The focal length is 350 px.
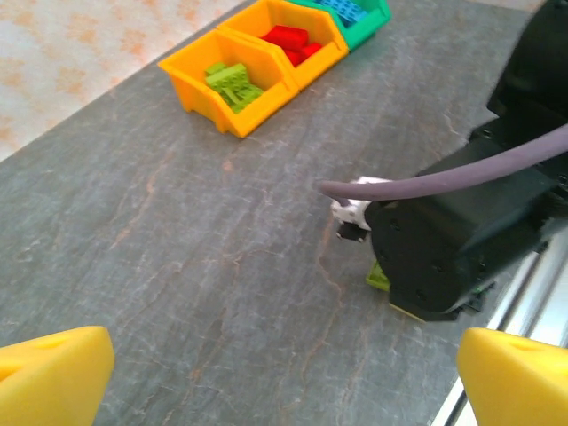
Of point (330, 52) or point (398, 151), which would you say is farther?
point (330, 52)

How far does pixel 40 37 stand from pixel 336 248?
1.913 feet

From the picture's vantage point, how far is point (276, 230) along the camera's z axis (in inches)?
16.51

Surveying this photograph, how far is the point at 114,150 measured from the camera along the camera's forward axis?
550mm

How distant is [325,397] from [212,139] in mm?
380

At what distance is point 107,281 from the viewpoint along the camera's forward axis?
0.413 metres

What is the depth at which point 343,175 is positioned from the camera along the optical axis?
452 mm

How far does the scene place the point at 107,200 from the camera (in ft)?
1.607

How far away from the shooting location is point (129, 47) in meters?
0.671

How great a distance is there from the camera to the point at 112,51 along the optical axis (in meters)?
0.652

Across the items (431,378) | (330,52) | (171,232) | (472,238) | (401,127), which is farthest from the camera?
(330,52)

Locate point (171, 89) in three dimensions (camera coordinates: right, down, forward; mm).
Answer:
(-194, -224, 624)

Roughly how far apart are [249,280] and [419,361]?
18.6cm

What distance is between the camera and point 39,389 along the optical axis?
0.067 m

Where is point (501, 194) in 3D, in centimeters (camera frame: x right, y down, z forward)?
(9.1, -0.8, 14.3)

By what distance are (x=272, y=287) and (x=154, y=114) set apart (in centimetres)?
38.3

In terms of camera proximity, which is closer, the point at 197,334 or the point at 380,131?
the point at 197,334

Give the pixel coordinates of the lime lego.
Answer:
[379,278]
